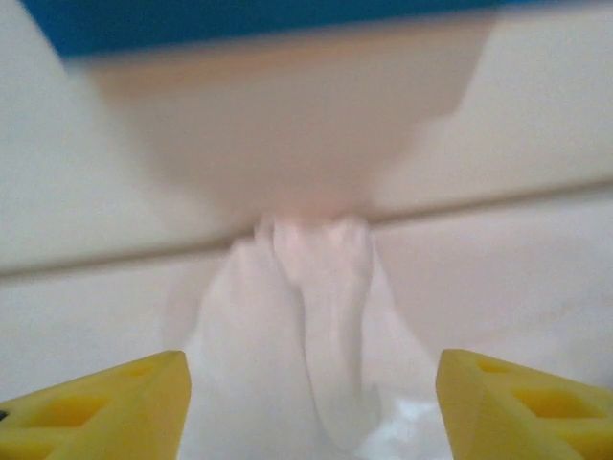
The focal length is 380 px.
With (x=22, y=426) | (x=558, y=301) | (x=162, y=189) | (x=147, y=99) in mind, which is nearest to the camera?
(x=22, y=426)

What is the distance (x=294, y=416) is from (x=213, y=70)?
0.508 feet

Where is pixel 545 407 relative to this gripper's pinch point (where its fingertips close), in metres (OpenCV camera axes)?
(0.044, 0.000, -0.022)

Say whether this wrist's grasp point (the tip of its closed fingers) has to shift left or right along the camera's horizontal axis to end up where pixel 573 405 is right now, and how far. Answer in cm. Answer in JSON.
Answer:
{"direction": "right", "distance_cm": 4.7}

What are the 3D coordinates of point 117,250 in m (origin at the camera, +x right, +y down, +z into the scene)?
(-0.108, 0.012, 0.214)

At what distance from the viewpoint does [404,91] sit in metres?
0.145

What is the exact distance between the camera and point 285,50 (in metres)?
0.120

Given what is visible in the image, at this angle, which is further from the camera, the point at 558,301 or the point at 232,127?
the point at 558,301

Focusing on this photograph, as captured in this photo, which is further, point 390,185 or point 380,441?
point 390,185

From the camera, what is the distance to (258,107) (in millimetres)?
139

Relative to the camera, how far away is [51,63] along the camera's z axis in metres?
0.109

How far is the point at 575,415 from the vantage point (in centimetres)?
6.6

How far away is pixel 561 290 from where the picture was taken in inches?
8.20

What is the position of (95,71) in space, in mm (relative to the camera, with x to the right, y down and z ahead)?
(-64, -48, 113)

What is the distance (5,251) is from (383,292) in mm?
202

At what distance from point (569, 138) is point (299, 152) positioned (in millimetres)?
145

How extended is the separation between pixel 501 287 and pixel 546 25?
0.434 feet

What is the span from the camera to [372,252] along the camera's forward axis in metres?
0.217

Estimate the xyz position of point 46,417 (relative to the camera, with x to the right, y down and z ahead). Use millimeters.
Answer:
(-45, 33, 65)

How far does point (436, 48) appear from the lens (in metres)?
0.130

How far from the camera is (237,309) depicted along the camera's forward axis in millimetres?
202

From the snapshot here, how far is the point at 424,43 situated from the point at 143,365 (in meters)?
0.128

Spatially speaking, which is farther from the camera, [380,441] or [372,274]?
[372,274]

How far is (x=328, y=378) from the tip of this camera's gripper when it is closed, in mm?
102

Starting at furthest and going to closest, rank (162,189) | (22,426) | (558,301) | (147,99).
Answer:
(558,301) → (162,189) → (147,99) → (22,426)

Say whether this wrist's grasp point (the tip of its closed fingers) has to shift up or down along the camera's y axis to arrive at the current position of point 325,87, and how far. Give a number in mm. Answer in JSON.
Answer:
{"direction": "up", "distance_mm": 86}

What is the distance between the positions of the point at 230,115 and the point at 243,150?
2.2 cm
